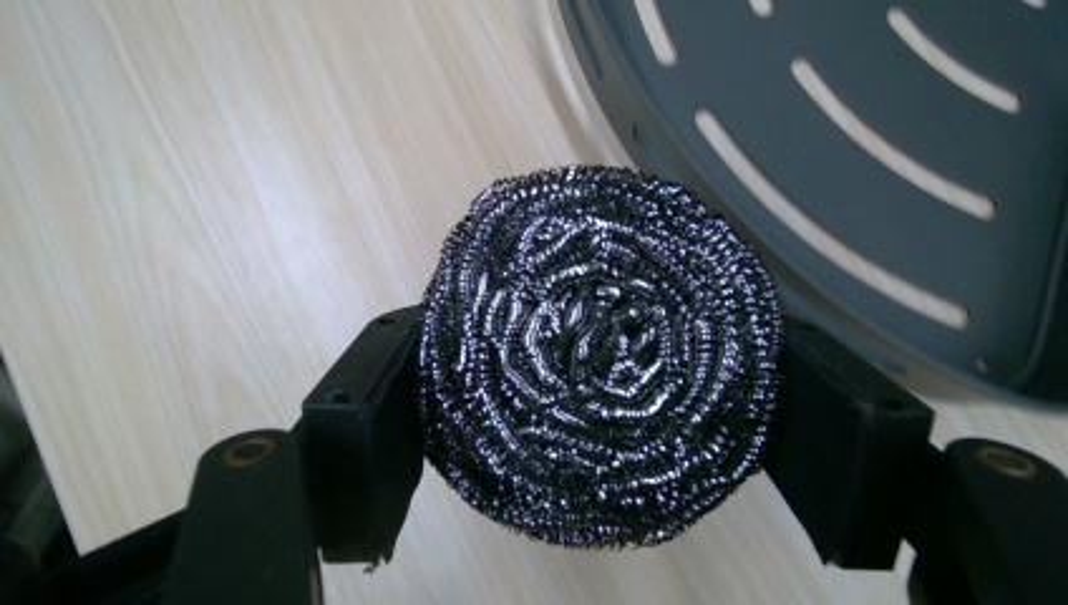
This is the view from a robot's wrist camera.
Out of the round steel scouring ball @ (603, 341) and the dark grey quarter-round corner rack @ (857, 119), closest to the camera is the round steel scouring ball.
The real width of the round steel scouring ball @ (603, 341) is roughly 5 cm.
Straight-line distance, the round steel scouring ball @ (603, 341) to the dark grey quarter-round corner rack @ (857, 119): 18 cm.
